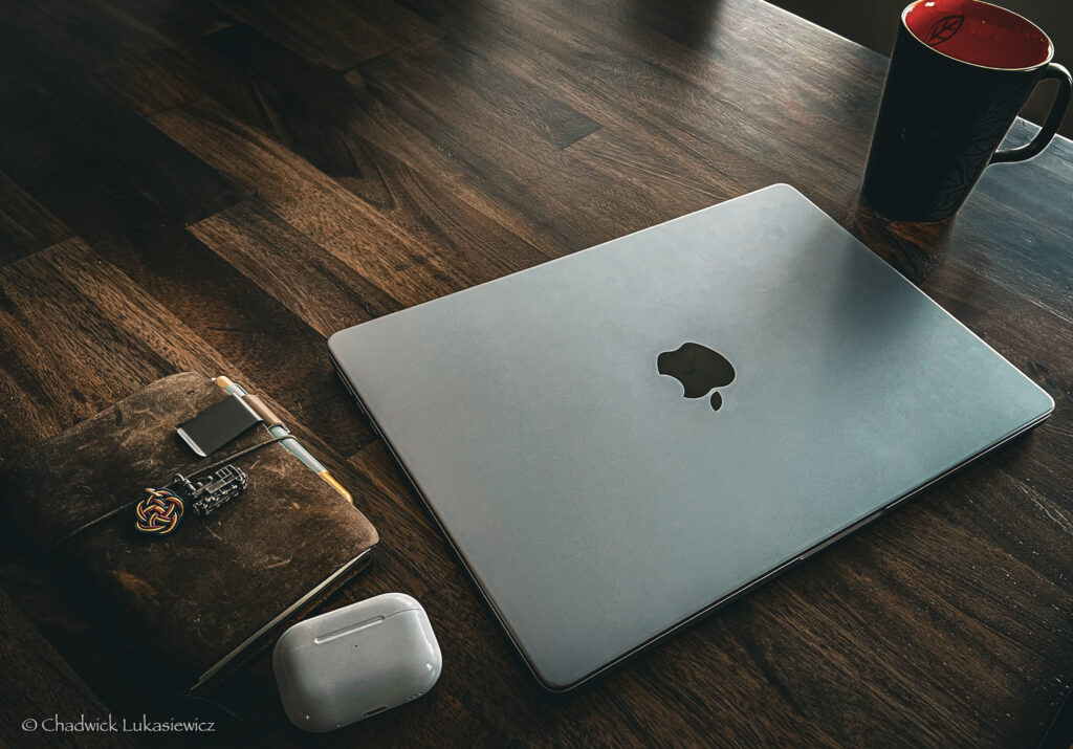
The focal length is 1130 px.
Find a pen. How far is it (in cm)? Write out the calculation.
Location: (283, 434)
Edges: (221, 375), (353, 502)
Apparent size = sqrt((353 - 221)^2 + (502 - 375)^2) = 183 px
Real size: about 7.9 cm
Distance from the camera = focal length * real size / apparent size = 1130 * 7.9 / 183 = 48.8 cm
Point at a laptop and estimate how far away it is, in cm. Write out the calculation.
Location: (672, 421)
Edges: (409, 475), (993, 351)
Apparent size = sqrt((993 - 409)^2 + (475 - 351)^2) = 597 px
Real size: about 27.0 cm
Distance from the camera = focal length * real size / apparent size = 1130 * 27.0 / 597 = 51.1 cm
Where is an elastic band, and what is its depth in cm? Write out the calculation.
Location: (136, 501)
Edges: (48, 548), (288, 435)
Apparent size = sqrt((288 - 48)^2 + (548 - 435)^2) = 265 px
Real size: about 10.4 cm
Distance from the camera = focal length * real size / apparent size = 1130 * 10.4 / 265 = 44.3 cm
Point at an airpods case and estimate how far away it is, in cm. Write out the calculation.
Location: (355, 662)
Edges: (280, 692), (431, 632)
Apparent size = sqrt((431 - 280)^2 + (692 - 632)^2) = 162 px
Real size: about 6.1 cm
Distance from the camera = focal length * real size / apparent size = 1130 * 6.1 / 162 = 42.5 cm
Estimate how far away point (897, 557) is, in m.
0.492
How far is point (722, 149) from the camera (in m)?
0.699
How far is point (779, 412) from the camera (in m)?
0.513
